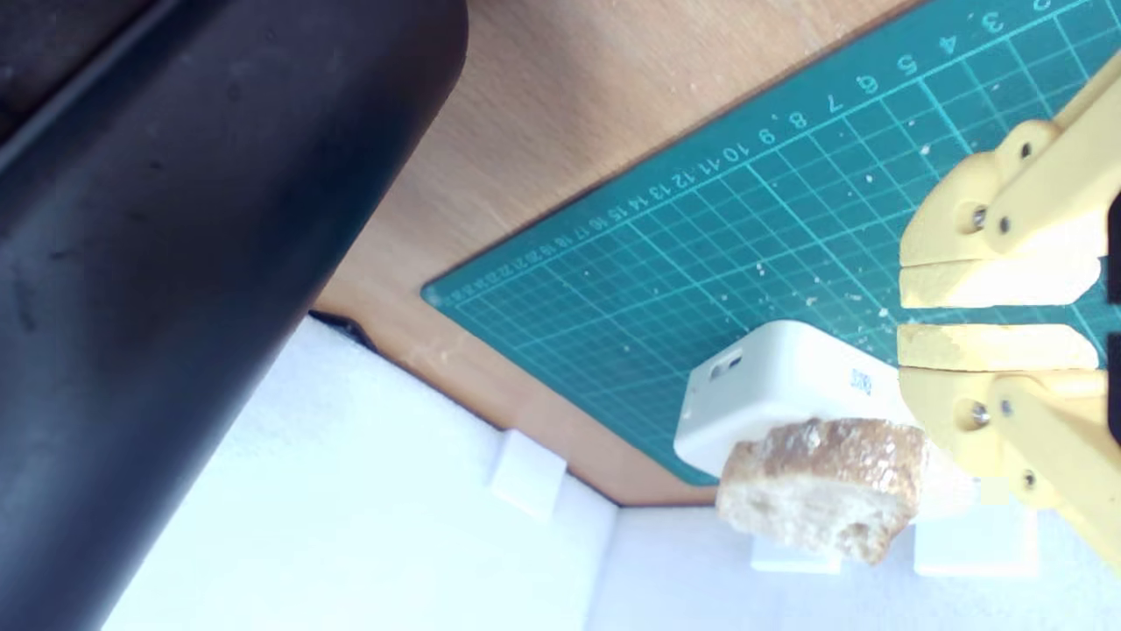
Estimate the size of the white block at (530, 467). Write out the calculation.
Actual size: about 6.5 cm
Opposite edges: (511, 503), (542, 447)
Size in pixels = sqrt((542 - 511)^2 + (503 - 447)^2) = 64 px
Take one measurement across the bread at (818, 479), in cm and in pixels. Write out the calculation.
Actual size: about 10.8 cm
Opposite edges: (728, 460), (919, 501)
Size in pixels = sqrt((919 - 728)^2 + (501 - 460)^2) = 195 px
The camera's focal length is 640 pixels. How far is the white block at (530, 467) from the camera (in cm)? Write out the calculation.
Distance from the camera = focal length * actual size / size in pixels = 640 * 6.5 / 64 = 65.0 cm
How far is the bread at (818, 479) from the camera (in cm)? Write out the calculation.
Distance from the camera = focal length * actual size / size in pixels = 640 * 10.8 / 195 = 35.4 cm
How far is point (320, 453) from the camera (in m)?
0.561
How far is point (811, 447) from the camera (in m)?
0.318
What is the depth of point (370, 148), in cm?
20.5
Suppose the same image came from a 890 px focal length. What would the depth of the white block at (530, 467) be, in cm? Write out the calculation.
Distance from the camera = focal length * actual size / size in pixels = 890 * 6.5 / 64 = 90.4 cm
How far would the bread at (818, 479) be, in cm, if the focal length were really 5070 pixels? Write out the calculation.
Distance from the camera = focal length * actual size / size in pixels = 5070 * 10.8 / 195 = 280.8 cm
